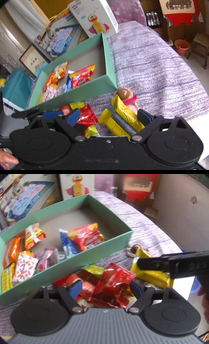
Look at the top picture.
(1) what depth is point (49, 57) at
A rough figure will do. Say it as you would aloud.
Solution: Fifty-nine centimetres.
(2) How far does the brown ball-shaped sweet at pixel (124, 92) lie from the point of view of this shot? A rough figure will do. Say it as you would aloud.
Solution: Twenty-one centimetres.
(3) Let me know the depth of the duck at pixel (95, 18). A rough figure will do. Say it as you would aloud.
Solution: Thirty-five centimetres.
(4) Distance of the yellow packet at pixel (123, 116) from the lens? A rough figure will do. Say it as you would aloud.
Solution: Sixteen centimetres.
(5) What distance is there between the yellow packet at pixel (123, 116) and the brown ball-shaped sweet at pixel (124, 92)? A rough figure will do. Say it as you would aloud.
Solution: Seven centimetres.
